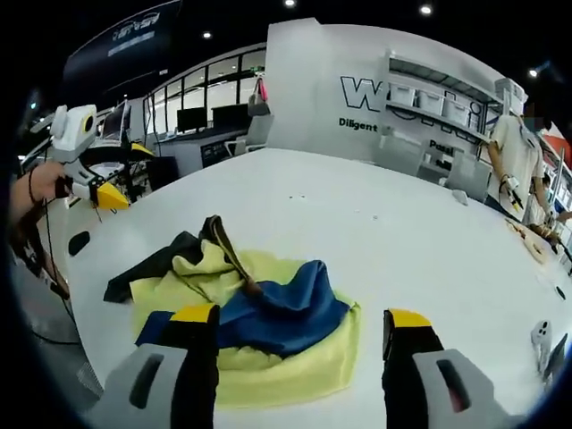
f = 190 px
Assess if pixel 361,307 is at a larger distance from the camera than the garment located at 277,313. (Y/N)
Y

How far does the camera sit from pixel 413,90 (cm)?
Depth: 129.2 centimeters.

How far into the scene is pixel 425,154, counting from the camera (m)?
Looks like 1.633 meters.

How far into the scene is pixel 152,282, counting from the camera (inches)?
Looks like 8.9 inches.

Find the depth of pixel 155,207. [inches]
Its depth is about 17.1 inches.

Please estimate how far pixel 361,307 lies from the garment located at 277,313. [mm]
117 millimeters or so.

